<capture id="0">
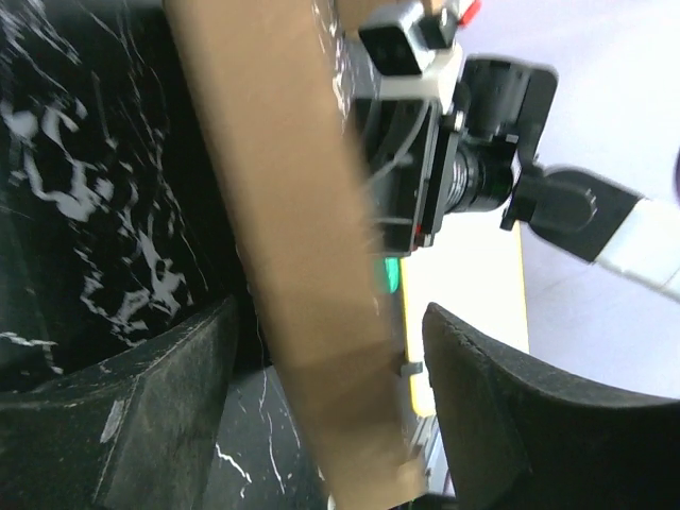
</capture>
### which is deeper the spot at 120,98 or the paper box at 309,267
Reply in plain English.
The spot at 120,98 lies farther out.

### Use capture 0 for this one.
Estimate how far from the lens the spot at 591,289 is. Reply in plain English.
Roughly 0.602 metres.

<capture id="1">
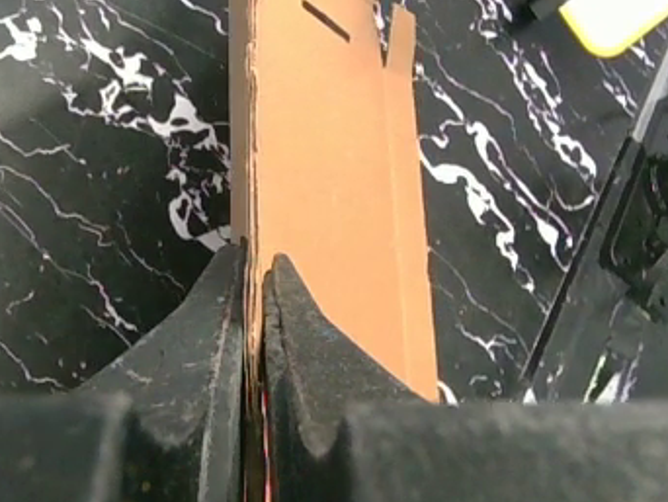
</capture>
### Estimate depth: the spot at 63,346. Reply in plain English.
Maybe 0.311 metres.

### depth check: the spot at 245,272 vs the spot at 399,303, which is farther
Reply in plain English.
The spot at 399,303.

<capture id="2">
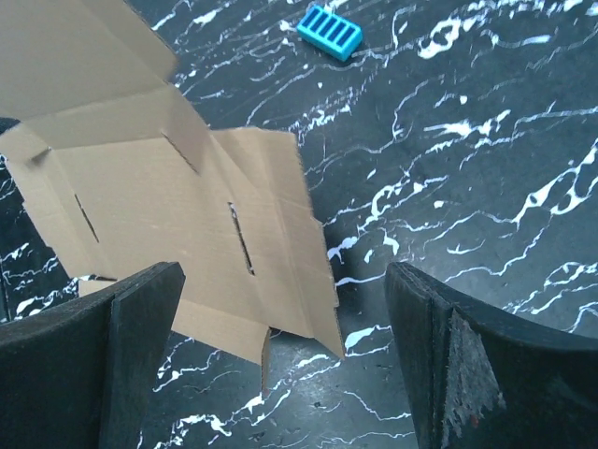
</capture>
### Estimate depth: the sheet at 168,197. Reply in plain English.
Its depth is about 0.234 metres.

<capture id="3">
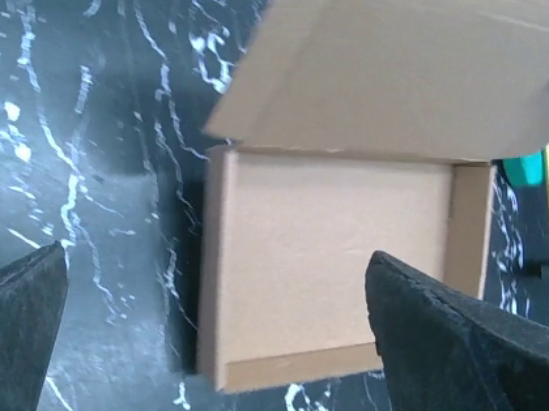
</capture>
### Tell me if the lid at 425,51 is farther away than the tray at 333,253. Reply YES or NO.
NO

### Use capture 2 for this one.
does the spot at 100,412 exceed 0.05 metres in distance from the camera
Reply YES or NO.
YES

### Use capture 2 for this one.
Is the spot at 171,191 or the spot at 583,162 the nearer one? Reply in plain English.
the spot at 171,191

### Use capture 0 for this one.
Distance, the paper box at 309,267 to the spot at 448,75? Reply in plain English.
About 0.196 metres apart.

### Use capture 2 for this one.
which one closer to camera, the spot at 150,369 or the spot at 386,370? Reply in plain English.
The spot at 150,369 is in front.

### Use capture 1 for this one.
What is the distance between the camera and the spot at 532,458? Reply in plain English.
That's 0.035 metres.

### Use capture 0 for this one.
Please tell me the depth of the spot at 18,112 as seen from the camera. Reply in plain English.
Roughly 0.137 metres from the viewpoint.

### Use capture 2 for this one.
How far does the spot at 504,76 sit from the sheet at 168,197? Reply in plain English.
Around 0.275 metres, point to point.

